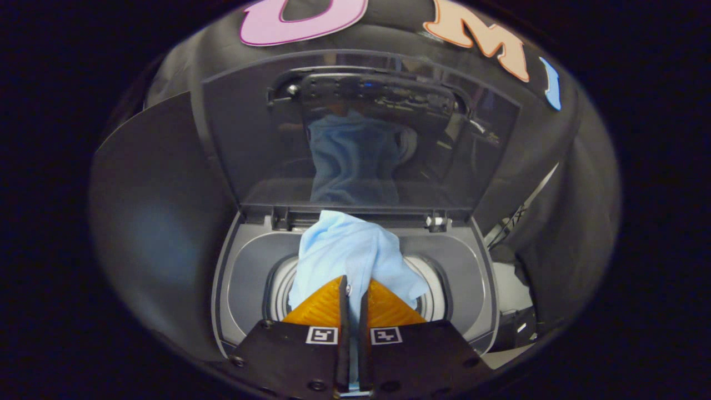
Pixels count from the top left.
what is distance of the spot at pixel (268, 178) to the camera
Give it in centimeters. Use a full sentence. From the lens, the spot at pixel (268, 178) is about 20.4 cm away.
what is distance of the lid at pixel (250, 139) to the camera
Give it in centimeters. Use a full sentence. From the lens, the lid at pixel (250, 139) is about 15.9 cm away.
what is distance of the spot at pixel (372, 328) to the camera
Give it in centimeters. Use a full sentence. From the lens, the spot at pixel (372, 328) is about 6.5 cm away.
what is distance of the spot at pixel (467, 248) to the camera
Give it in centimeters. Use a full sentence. From the lens, the spot at pixel (467, 248) is about 21.1 cm away.
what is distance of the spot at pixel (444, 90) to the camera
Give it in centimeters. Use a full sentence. From the lens, the spot at pixel (444, 90) is about 12.0 cm away.
